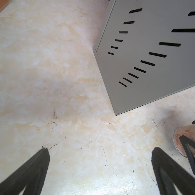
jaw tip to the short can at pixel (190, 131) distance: 279 millimeters
